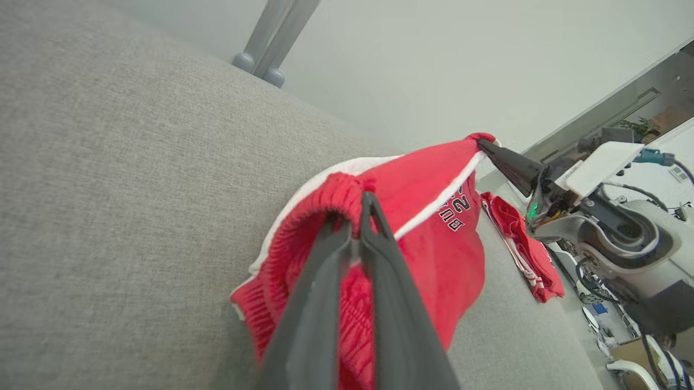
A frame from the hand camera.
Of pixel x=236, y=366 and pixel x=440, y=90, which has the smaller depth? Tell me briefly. Closer: pixel x=236, y=366
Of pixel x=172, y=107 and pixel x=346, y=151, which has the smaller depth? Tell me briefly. Closer: pixel x=172, y=107
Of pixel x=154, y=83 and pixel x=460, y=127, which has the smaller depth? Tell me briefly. Closer: pixel x=154, y=83
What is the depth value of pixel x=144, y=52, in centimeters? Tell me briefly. That's 18.7cm.
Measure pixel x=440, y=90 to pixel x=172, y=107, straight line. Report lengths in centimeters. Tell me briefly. Approximately 67.6cm.
